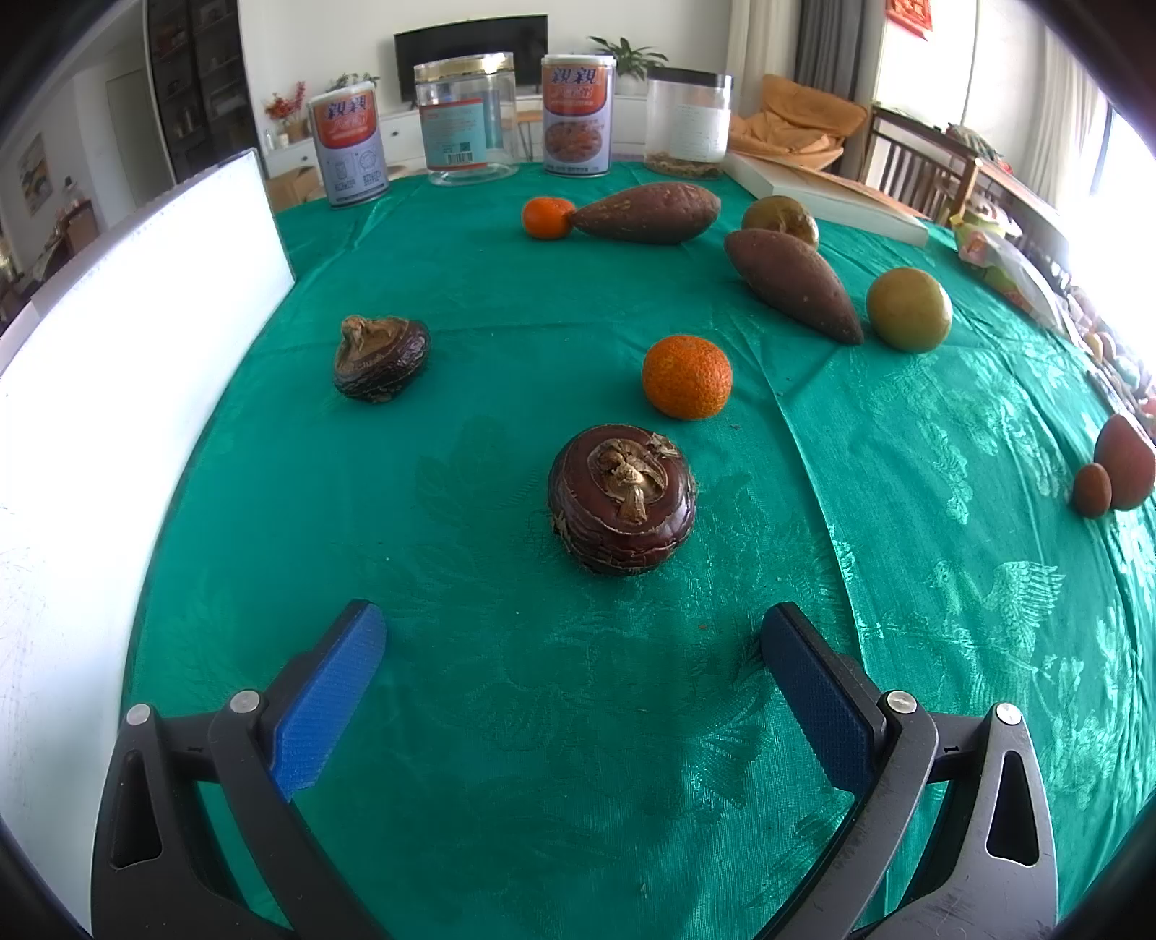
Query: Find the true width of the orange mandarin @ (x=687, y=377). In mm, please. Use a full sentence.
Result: Measured across, the orange mandarin @ (x=687, y=377) comes to 32 mm.
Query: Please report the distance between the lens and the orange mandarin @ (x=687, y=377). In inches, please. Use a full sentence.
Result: The distance from the camera to the orange mandarin @ (x=687, y=377) is 5.6 in.
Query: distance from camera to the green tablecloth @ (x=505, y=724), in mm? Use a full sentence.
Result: The green tablecloth @ (x=505, y=724) has a depth from the camera of 98 mm.
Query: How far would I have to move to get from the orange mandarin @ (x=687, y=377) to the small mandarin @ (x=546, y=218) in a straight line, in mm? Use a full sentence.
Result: Between the orange mandarin @ (x=687, y=377) and the small mandarin @ (x=546, y=218), the distance is 161 mm.
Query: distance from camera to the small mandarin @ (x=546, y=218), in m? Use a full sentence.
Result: The estimated depth of the small mandarin @ (x=546, y=218) from the camera is 0.234 m.
